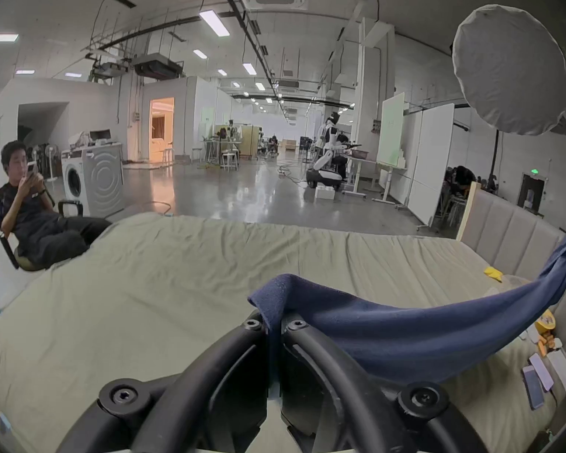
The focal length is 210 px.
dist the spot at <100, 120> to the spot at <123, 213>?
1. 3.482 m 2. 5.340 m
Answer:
2
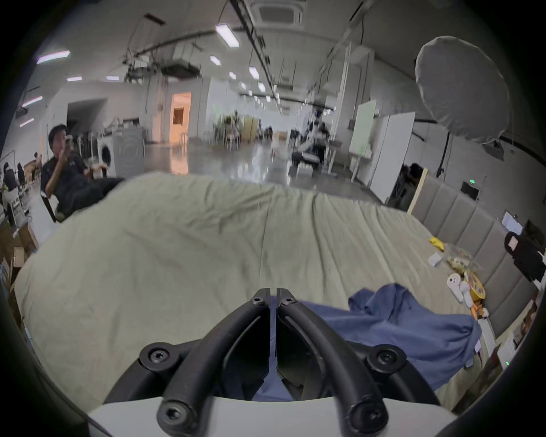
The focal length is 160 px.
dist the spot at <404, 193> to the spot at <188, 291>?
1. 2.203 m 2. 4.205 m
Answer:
2
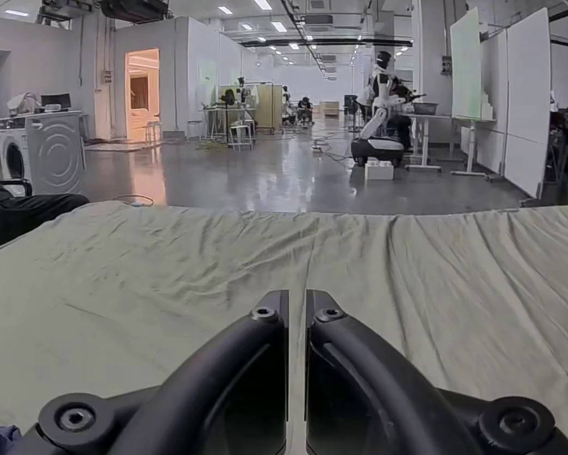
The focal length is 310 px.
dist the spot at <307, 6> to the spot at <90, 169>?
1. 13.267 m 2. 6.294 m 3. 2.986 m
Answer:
2
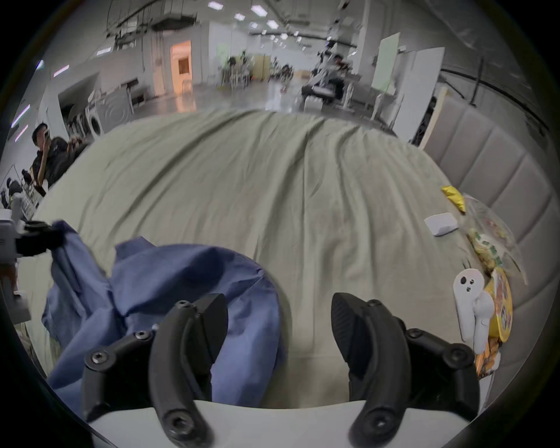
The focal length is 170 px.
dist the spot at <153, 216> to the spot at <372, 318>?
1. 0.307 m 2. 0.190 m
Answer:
1
